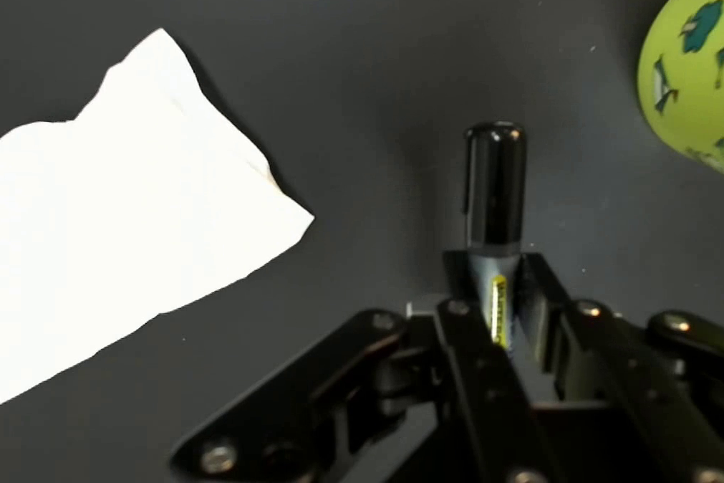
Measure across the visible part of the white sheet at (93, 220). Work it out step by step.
Physical size ≈ 10.5 cm
Opposite edges: (28, 125), (158, 314)
Size in the image = √((158 - 28)² + (314 - 125)²) = 229 px
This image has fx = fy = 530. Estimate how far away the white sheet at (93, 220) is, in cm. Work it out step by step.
Distance from the camera = focal length · physical size / size in the image = 530 · 10.5 / 229 = 24.3 cm
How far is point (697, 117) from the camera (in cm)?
18.4
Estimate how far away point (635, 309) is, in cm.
26.9
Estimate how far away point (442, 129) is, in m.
0.237
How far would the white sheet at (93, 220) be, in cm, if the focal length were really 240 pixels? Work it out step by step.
Distance from the camera = focal length · physical size / size in the image = 240 · 10.5 / 229 = 11.0 cm
